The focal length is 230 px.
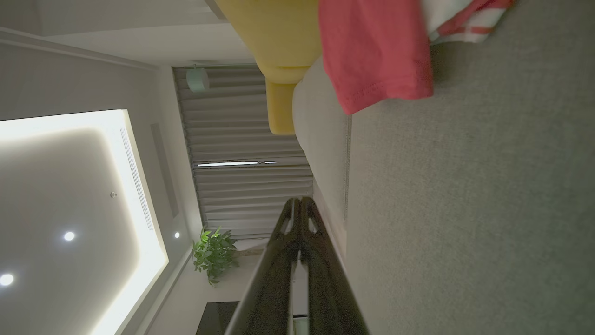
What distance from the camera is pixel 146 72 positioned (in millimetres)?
3009

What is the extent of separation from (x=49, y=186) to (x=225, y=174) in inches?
85.89

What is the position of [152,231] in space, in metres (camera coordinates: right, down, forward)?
(-2.016, 0.625, 3.144)

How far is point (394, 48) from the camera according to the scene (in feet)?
0.512

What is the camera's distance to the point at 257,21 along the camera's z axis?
589 millimetres

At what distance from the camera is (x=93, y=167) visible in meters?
2.306

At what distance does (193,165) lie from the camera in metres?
3.725

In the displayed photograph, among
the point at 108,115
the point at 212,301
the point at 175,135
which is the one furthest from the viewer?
the point at 175,135

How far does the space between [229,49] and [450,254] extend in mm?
2669

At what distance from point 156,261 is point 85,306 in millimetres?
1121

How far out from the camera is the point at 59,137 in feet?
6.322

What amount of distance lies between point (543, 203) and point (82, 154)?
9.983ft

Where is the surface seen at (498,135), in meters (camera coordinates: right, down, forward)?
(0.105, -0.026, 0.117)

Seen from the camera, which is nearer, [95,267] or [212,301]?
[95,267]

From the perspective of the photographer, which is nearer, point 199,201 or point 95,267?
point 95,267

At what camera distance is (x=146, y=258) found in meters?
3.083

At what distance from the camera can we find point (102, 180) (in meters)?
2.418

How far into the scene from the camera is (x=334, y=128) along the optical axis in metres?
0.600

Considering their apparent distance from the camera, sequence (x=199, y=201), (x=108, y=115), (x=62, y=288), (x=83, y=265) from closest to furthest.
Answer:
(x=62, y=288), (x=83, y=265), (x=108, y=115), (x=199, y=201)

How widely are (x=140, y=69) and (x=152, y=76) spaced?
262 millimetres

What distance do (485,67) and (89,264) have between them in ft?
10.323

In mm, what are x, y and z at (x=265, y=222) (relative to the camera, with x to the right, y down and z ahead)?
(-588, 662, 4189)

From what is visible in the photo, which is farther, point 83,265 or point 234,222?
point 234,222
